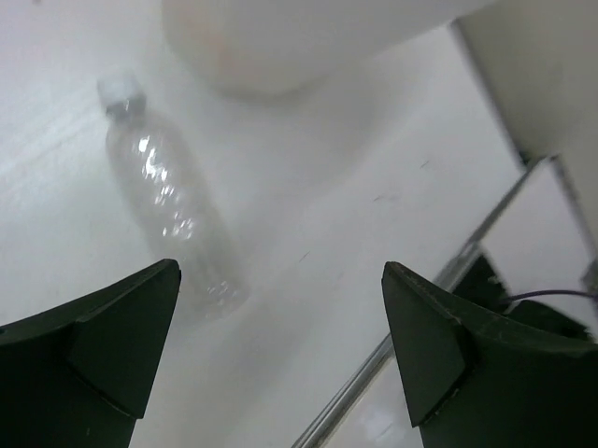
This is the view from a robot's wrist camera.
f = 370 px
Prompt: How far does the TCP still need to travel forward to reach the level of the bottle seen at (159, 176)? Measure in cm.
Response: 16 centimeters

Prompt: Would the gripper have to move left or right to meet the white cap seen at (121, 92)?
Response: left

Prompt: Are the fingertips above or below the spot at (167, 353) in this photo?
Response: above

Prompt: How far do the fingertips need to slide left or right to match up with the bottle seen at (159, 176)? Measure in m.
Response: 0.12 meters to the left

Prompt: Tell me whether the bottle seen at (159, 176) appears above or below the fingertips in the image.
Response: above

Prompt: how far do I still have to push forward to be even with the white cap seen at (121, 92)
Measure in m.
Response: 0.18 meters

